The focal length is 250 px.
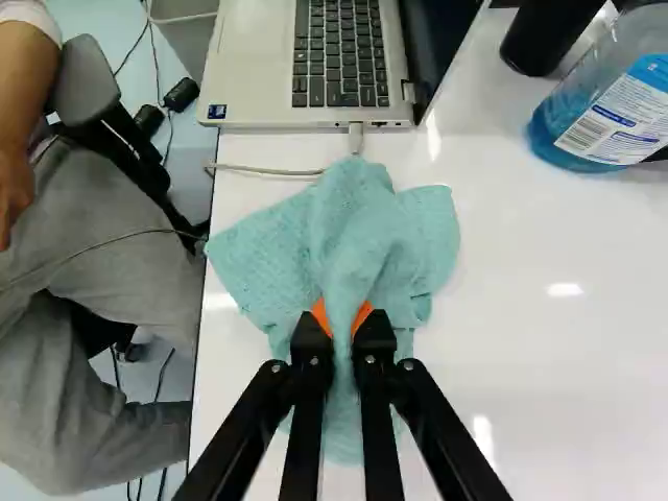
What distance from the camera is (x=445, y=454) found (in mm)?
88

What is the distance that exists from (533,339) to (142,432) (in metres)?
0.641

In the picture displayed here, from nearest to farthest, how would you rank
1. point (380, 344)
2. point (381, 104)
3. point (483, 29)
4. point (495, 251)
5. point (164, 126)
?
1. point (380, 344)
2. point (495, 251)
3. point (381, 104)
4. point (483, 29)
5. point (164, 126)

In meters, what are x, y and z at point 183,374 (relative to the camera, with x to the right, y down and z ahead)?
(-0.565, 0.405, 0.883)

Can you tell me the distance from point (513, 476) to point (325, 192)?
0.244 m

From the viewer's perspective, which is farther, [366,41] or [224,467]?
[366,41]

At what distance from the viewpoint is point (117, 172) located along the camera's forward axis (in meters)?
0.457

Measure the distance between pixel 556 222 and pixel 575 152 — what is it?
0.067 metres

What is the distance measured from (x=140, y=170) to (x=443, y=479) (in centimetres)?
72.1

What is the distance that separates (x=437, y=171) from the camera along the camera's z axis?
0.249 m

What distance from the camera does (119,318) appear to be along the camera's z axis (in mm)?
407

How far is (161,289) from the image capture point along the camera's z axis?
1.291 feet

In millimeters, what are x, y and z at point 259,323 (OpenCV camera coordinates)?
(-62, 47, 187)

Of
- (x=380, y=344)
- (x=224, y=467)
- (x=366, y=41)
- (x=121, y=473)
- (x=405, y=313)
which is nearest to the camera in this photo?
(x=224, y=467)

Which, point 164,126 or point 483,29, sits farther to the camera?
point 164,126

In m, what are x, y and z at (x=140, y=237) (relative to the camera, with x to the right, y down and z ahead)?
(-0.331, -0.038, 0.407)

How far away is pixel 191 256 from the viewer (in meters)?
0.443

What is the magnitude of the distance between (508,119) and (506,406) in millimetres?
285

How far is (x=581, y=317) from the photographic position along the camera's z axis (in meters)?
0.210

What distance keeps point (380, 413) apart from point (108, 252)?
0.481 meters

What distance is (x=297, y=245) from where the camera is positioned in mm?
185

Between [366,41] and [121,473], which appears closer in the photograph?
[366,41]

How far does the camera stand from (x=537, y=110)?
0.248 meters
